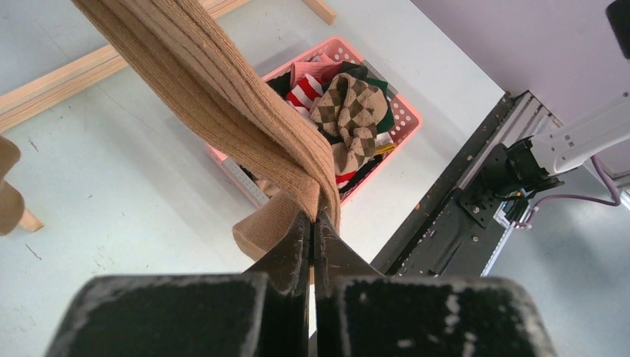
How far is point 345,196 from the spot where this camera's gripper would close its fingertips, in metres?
0.300

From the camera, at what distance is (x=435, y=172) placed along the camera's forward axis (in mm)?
600

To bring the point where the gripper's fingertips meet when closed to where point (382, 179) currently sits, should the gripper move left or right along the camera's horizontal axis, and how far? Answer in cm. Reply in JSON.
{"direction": "right", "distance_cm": 11.6}

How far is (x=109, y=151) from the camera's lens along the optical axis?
17.19 inches

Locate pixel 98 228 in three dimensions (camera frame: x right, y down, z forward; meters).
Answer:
(-0.276, 0.062, 0.399)

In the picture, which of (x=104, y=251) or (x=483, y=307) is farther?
(x=104, y=251)

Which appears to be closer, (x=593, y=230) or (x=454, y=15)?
(x=593, y=230)

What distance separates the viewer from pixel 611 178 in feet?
2.456

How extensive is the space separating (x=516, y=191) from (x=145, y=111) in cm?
63.6

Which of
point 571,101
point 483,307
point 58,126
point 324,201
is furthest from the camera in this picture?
point 571,101

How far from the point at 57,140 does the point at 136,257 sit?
193 millimetres

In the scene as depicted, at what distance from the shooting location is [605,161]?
0.747 m

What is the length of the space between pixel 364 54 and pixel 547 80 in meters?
0.441

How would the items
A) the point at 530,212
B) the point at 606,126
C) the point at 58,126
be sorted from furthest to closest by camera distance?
the point at 530,212
the point at 58,126
the point at 606,126

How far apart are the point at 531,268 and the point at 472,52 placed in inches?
20.79

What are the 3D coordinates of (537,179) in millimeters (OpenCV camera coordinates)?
(348, 0, 499)

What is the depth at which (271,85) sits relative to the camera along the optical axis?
47.1 centimetres

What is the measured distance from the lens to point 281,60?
580 millimetres

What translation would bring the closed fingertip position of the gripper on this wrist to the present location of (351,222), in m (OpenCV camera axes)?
(0.057, 0.049, 0.359)

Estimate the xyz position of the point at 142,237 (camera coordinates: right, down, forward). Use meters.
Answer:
(-0.226, 0.075, 0.410)

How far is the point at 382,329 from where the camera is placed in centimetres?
3.1

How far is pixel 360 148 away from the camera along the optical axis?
420 millimetres

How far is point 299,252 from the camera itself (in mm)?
94

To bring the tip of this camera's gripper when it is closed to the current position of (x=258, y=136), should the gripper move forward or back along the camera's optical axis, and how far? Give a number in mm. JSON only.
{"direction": "back", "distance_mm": 32}

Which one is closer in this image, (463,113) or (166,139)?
(166,139)

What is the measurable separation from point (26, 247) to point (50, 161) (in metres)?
0.111

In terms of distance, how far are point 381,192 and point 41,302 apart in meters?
0.477
